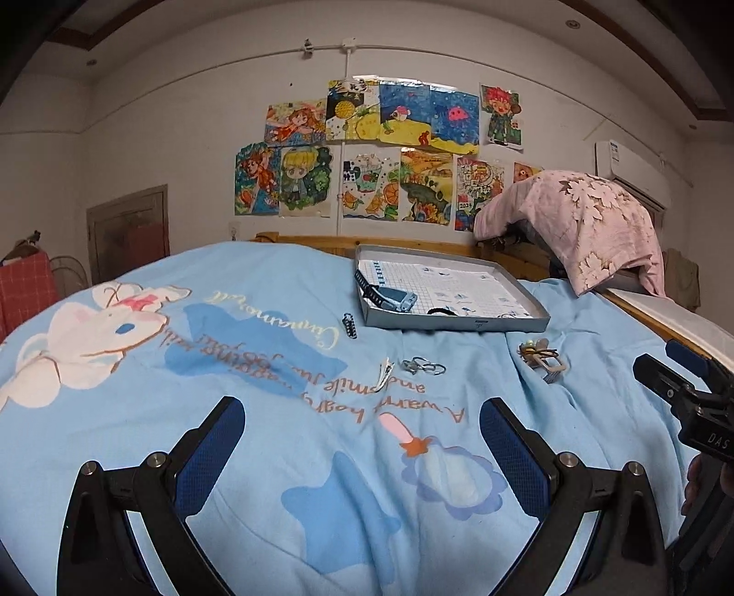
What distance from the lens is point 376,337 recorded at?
1.277ft

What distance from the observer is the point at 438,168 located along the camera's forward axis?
1.163 meters

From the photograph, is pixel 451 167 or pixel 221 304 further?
pixel 451 167

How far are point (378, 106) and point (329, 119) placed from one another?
240mm

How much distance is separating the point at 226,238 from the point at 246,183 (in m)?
0.305

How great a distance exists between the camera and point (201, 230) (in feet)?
4.234

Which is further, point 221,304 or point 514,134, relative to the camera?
point 514,134

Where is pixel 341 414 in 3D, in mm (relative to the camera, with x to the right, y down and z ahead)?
(-19, 84, 242)

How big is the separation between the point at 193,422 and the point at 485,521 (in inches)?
8.35

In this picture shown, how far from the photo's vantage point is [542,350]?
0.321 meters

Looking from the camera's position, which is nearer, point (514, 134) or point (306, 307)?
point (306, 307)

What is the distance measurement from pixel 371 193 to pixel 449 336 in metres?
1.024

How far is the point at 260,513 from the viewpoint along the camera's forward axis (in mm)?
137

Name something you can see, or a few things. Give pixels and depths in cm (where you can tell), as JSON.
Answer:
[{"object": "watch", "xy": [386, 296], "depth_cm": 43.2}, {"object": "clip", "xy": [544, 360], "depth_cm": 31.6}, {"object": "black band", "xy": [442, 311]}, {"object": "sheet", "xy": [257, 459], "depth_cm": 17.3}]

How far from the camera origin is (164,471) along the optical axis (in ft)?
0.183

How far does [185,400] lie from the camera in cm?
18.9

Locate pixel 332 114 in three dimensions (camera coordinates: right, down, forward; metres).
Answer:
(-0.143, -0.971, 1.078)

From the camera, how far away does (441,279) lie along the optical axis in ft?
1.877
